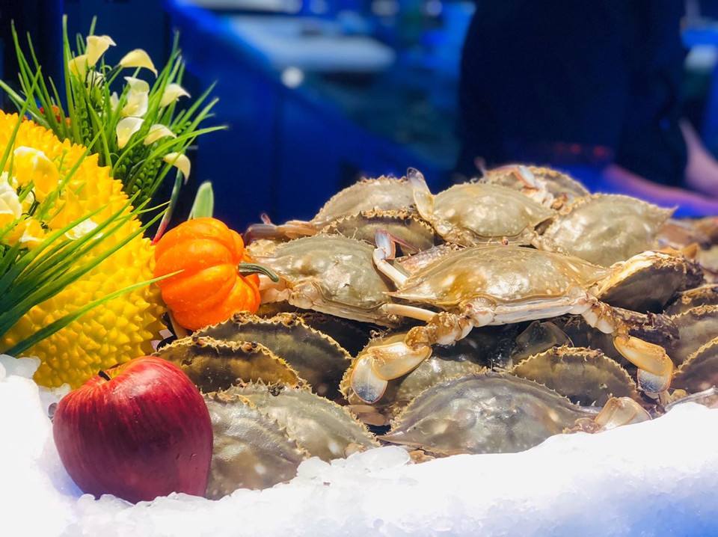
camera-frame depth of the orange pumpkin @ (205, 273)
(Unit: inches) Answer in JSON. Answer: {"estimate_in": 26.9}
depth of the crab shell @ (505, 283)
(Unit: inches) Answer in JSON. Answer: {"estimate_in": 26.5}
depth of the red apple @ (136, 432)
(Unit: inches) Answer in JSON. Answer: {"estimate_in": 21.2}
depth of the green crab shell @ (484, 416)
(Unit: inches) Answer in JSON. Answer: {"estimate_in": 24.8}
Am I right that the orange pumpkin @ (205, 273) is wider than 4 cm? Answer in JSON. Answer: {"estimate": true}
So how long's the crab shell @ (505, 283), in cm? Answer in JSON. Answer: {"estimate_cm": 13.3}
